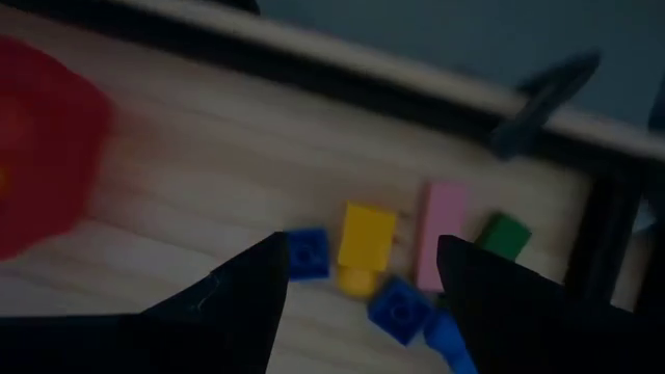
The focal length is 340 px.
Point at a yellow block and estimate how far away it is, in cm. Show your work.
Location: (370, 222)
Edges: (361, 268), (372, 209)
Span in the image = sqrt((372 - 361)^2 + (268 - 209)^2) = 60 px
Actual span ≈ 3.7 cm
Distance from the camera = focal length * actual span / span in the image = 340 * 3.7 / 60 = 21.0 cm
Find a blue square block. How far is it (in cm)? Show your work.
Location: (400, 310)
Edges: (378, 293), (422, 327)
Span in the image = sqrt((422 - 378)^2 + (327 - 293)^2) = 56 px
Actual span ≈ 3.5 cm
Distance from the camera = focal length * actual span / span in the image = 340 * 3.5 / 56 = 21.2 cm
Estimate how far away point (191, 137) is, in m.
0.24
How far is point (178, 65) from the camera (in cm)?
23.8
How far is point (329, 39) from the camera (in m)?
0.22
